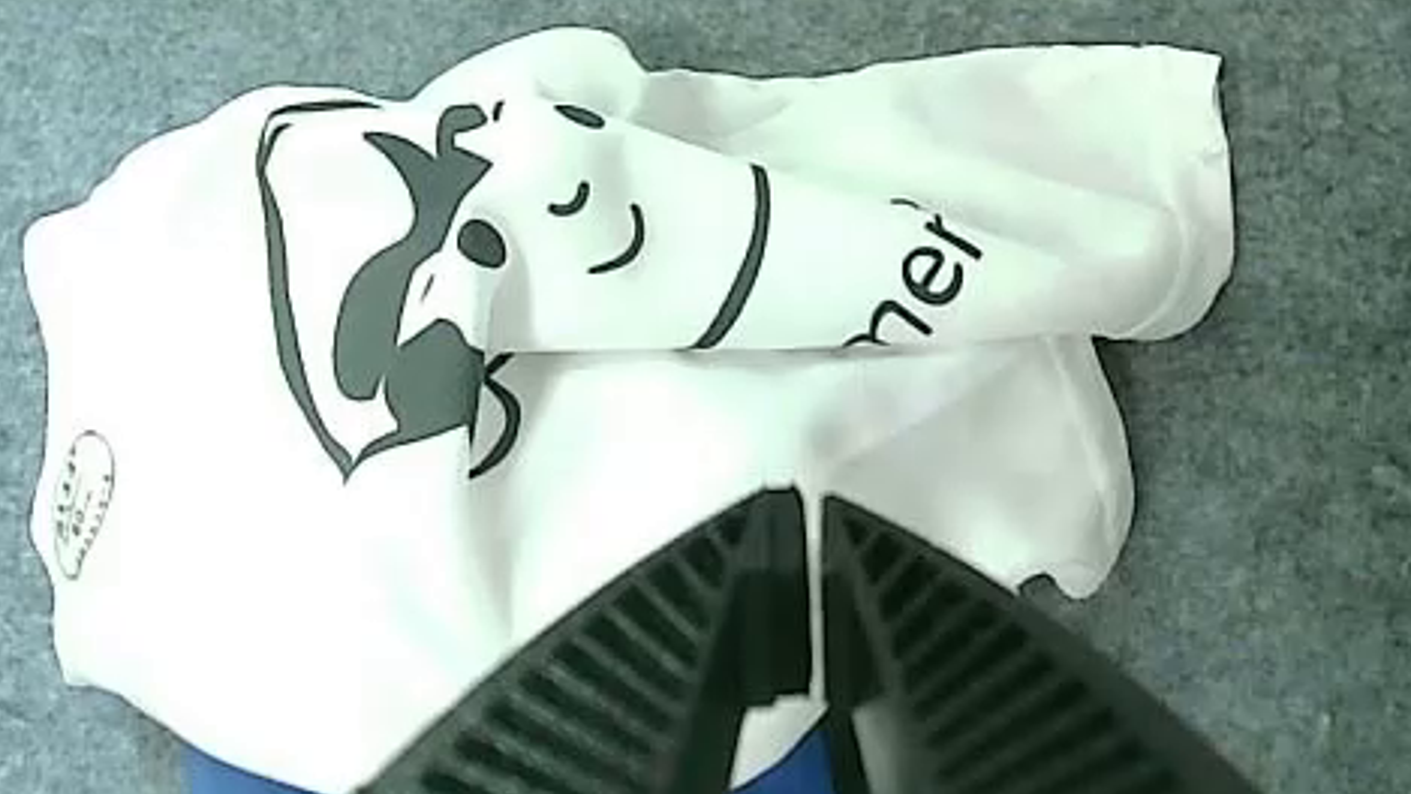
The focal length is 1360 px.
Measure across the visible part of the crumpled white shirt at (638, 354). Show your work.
True size ≈ 26.2 cm
Edge pixels: (50, 573), (1226, 136)
Size in pixels = √((1226 − 50)² + (573 − 136)²) = 1255 px
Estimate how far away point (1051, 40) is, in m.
0.324
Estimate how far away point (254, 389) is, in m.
0.269
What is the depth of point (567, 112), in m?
0.266
